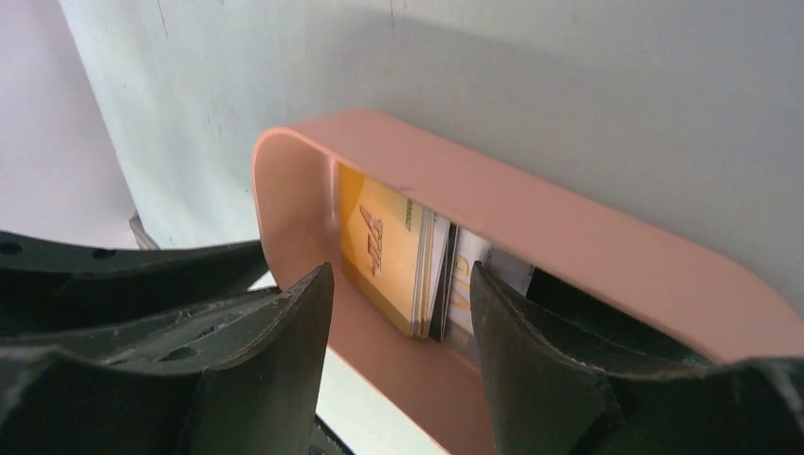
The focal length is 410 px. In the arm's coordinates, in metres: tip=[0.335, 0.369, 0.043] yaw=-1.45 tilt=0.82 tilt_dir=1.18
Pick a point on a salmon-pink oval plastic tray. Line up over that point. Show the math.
Salmon-pink oval plastic tray: pixel (679, 286)
Spot straight below the gripper: (424, 259)
Gap right in the picture: about 0.079 m
Gap up in the picture: about 0.034 m, after correcting for the viewing angle (in raw pixels, the point is below the landing spot)
Picture right, in the arm's axes = (cos(yaw), sin(yaw)) = (cos(-1.45), sin(-1.45)) = (0.121, -0.993)
Picture up, in the arm's axes = (-sin(yaw), cos(yaw)) = (0.993, 0.121)
Move = gap right * picture right + gap up * picture up = 0.079 * (0.121, -0.993) + 0.034 * (0.993, 0.121) = (0.043, -0.074) m
Goal = tip + move = (0.335, 0.369) + (0.043, -0.074) = (0.378, 0.295) m
Distance to move = sqrt(0.043^2 + (-0.074)^2) = 0.086 m
Already lined up (within 0.02 m)? 0.086 >= 0.02, so no
